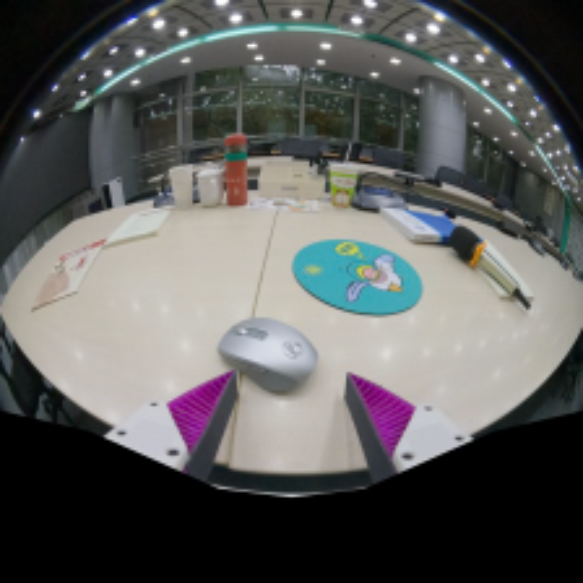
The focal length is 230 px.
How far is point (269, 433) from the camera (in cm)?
16.1
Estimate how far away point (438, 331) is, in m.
0.26
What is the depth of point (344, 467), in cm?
13.5
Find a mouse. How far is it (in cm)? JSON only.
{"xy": [277, 355], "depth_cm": 18.9}
